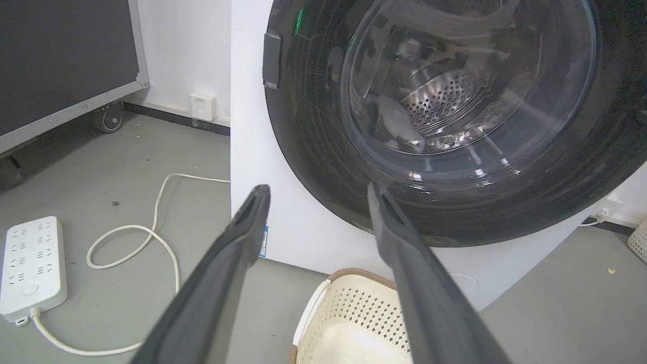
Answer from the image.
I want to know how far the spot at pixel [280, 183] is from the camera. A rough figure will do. About 45 centimeters.
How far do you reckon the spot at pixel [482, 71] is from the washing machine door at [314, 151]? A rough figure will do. ~26 centimeters
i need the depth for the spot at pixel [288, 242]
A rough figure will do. About 53 centimeters from the camera.
